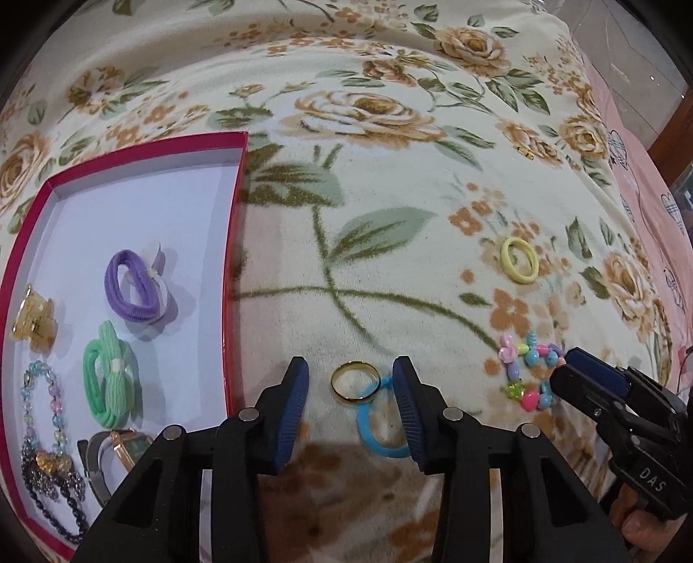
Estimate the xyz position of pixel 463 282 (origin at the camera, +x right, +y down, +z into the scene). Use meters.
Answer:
(0.071, -0.009, 0.158)

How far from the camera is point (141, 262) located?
113mm

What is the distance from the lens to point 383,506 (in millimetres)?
94

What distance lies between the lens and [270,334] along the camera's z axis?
0.127 meters

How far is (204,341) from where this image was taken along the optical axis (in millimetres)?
118

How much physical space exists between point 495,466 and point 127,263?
19.0 cm

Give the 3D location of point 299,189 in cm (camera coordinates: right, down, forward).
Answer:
(-3.5, -7.3, 17.0)

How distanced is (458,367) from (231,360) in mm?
114

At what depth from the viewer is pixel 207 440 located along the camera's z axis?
0.222 ft

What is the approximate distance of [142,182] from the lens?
0.143m

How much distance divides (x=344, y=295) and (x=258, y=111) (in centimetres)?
20.0

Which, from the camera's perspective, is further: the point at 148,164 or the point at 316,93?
the point at 316,93

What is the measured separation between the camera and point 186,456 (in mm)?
57

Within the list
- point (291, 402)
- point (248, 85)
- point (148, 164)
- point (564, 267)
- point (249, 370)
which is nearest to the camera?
point (291, 402)

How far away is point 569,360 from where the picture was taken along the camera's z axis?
135 millimetres

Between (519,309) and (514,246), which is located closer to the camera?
(519,309)

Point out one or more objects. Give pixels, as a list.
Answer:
- gold ring (354, 381)
- purple hair tie (134, 286)
- blue hair tie (381, 422)
- pink cloth (650, 173)
- amber clip (35, 323)
- green hair tie (111, 381)

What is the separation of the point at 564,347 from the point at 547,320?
26mm
